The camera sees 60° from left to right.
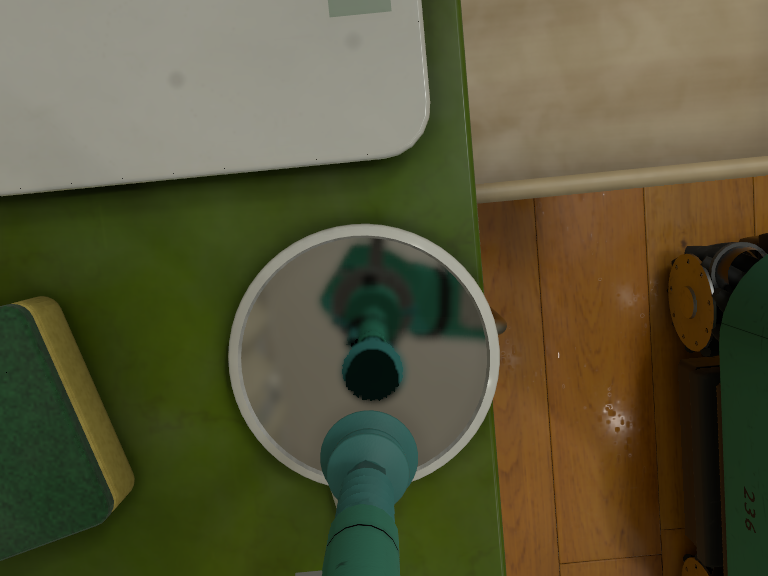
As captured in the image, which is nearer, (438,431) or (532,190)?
(438,431)

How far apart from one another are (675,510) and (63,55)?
36.16 inches

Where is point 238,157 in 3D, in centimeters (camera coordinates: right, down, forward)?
(-5.7, -5.2, 26.3)

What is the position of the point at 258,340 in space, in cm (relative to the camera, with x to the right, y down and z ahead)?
(-5.3, 2.2, 28.0)

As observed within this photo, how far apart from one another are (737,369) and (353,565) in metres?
0.661

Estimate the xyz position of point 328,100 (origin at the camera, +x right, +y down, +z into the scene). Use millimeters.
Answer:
(-22, -73, 261)

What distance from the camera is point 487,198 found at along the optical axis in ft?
1.133

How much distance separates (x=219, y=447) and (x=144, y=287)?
78 millimetres

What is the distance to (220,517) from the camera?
0.984ft

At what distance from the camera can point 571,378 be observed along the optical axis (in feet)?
2.898

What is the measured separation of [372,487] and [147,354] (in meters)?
0.149

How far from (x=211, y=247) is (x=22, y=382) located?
0.294 feet

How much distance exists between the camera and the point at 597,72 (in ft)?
1.349

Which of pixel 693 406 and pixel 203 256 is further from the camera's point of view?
pixel 693 406

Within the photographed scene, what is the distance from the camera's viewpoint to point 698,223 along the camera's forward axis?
2.823ft

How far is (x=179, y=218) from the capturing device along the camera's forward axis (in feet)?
0.932

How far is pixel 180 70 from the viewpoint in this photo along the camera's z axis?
0.259 meters

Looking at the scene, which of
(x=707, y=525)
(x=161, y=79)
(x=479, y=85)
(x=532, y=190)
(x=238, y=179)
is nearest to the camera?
(x=161, y=79)

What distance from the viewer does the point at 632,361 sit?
2.891 feet

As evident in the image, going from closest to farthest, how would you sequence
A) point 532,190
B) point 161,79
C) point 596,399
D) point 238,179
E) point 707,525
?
point 161,79 < point 238,179 < point 532,190 < point 707,525 < point 596,399

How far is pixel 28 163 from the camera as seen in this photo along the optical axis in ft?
0.864

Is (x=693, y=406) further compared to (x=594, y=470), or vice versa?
(x=594, y=470)

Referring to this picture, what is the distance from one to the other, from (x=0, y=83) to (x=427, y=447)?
225mm
